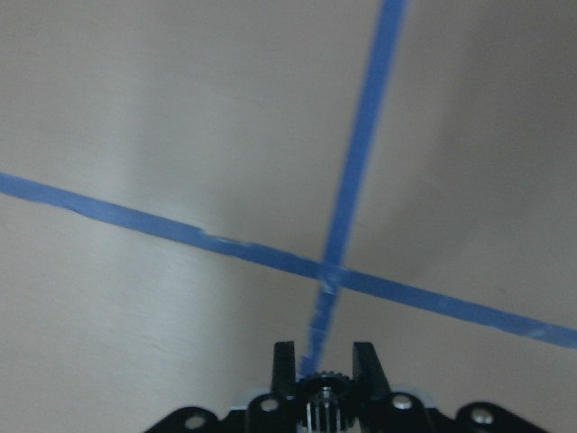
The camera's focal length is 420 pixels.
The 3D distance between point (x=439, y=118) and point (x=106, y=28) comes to 15 centimeters.
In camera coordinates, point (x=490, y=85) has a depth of 18 centimeters.
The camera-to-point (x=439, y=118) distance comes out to 18 centimeters.
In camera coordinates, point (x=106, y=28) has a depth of 18 centimeters.
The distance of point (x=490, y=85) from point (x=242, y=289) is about 15 centimeters.
